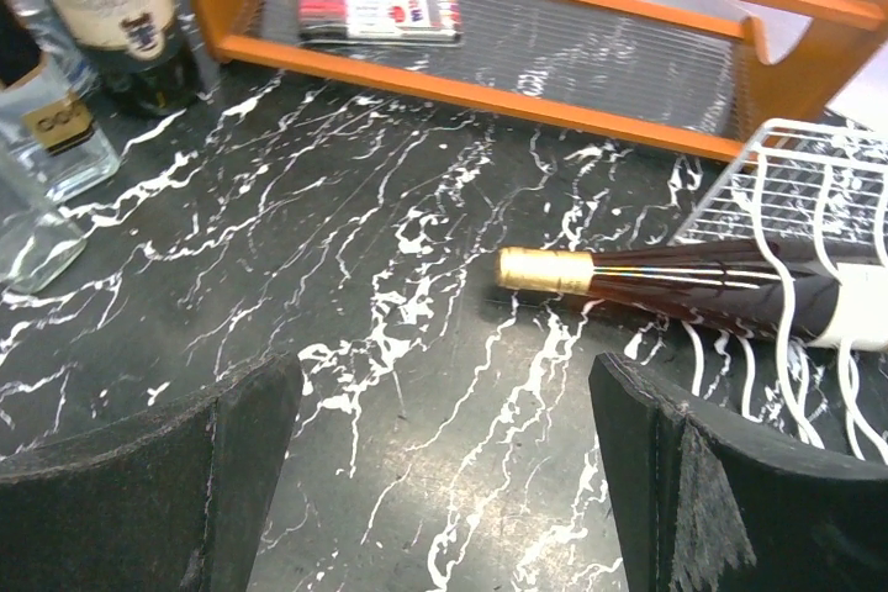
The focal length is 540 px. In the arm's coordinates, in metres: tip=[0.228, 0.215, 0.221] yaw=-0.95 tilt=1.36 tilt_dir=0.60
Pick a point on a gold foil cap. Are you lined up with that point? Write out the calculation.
Gold foil cap: pixel (540, 270)
Where the gripper would land if lowered straight down: (426, 486)
Gap right in the picture ~ 0.072 m
Gap up in the picture ~ 0.132 m
Picture right, in the arm's axes = (cos(yaw), sin(yaw)) = (cos(-0.95), sin(-0.95)) = (0.582, -0.813)
Picture up, in the arm's axes = (-sin(yaw), cos(yaw)) = (0.813, 0.582)
Move = gap right * picture right + gap up * picture up = 0.072 * (0.582, -0.813) + 0.132 * (0.813, 0.582) = (0.149, 0.018) m
Goal = tip + move = (0.228, 0.215) + (0.149, 0.018) = (0.377, 0.233) m
Length of the move = sqrt(0.149**2 + 0.018**2) = 0.150 m
Lined up (within 0.02 m)? 0.150 >= 0.02, so no
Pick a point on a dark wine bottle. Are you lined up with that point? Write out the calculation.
Dark wine bottle: pixel (126, 31)
Where the gripper would land if lowered straight down: (426, 486)
Gap right in the picture ~ -0.213 m
Gap up in the picture ~ 0.278 m
Picture right, in the arm's axes = (cos(yaw), sin(yaw)) = (cos(-0.95), sin(-0.95)) = (0.582, -0.813)
Picture up, in the arm's axes = (-sin(yaw), cos(yaw)) = (0.813, 0.582)
Move = gap right * picture right + gap up * picture up = -0.213 * (0.582, -0.813) + 0.278 * (0.813, 0.582) = (0.102, 0.335) m
Goal = tip + move = (0.228, 0.215) + (0.102, 0.335) = (0.330, 0.550) m
Length of the move = sqrt(0.102**2 + 0.335**2) = 0.350 m
Lined up (within 0.02 m)? 0.350 >= 0.02, so no
